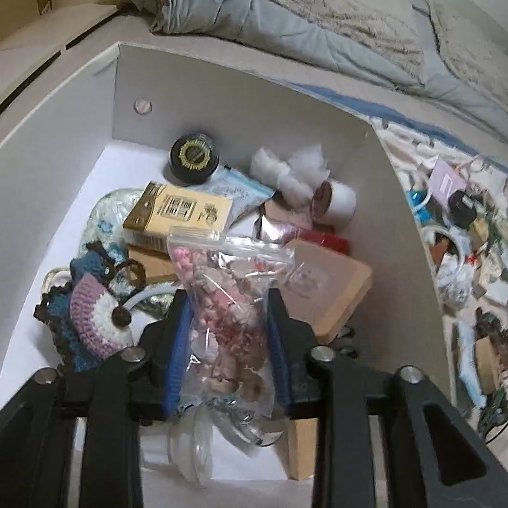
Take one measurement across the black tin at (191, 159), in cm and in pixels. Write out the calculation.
True size ≈ 4.7 cm
Endpoints: (169, 159), (219, 159)
Size in the image = 219 − 169 = 50 px
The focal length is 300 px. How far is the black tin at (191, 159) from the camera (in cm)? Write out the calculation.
Distance = focal length × true size / size in the image = 300 × 4.7 / 50 = 28.2 cm
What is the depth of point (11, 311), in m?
0.161
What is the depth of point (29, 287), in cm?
18.2
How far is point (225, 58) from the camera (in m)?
0.535
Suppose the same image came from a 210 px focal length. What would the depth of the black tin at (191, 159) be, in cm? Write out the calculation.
Distance = focal length × true size / size in the image = 210 × 4.7 / 50 = 19.7 cm
